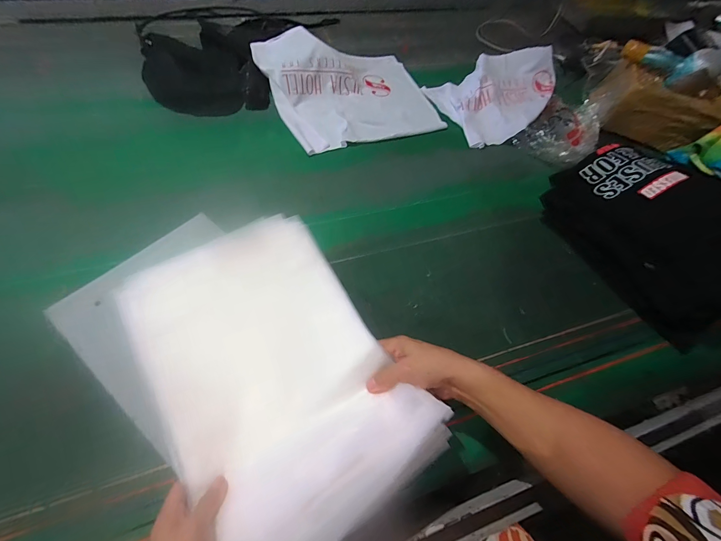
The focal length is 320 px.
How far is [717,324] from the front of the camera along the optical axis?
21.44 inches

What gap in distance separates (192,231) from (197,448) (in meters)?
0.334

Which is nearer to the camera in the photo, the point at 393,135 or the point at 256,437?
the point at 256,437

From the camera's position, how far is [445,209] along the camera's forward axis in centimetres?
59.0

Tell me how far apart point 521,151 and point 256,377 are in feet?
2.300

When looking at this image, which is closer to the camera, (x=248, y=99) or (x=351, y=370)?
(x=351, y=370)

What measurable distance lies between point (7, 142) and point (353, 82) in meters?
0.719

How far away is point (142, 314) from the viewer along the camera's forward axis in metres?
0.432

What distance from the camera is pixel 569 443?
0.307m

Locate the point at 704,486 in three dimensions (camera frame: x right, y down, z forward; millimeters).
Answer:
(278, 175, 261)

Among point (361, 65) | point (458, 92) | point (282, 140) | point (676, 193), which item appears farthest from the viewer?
point (361, 65)

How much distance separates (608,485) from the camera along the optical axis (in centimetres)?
28.9

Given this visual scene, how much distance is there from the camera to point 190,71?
695 millimetres

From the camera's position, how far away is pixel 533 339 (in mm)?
487

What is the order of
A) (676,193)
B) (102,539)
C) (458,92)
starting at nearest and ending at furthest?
(102,539)
(676,193)
(458,92)

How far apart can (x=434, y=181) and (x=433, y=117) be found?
222 mm

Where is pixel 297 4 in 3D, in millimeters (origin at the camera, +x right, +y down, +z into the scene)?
(-201, -840, 1019)

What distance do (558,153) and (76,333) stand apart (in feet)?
2.915

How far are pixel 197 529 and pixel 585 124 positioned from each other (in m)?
0.974

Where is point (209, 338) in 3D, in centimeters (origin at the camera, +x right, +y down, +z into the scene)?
(-19.9, 8.9, 42.3)

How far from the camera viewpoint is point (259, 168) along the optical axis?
62.8 cm

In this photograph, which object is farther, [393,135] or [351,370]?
[393,135]

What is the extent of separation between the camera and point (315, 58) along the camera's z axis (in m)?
0.722
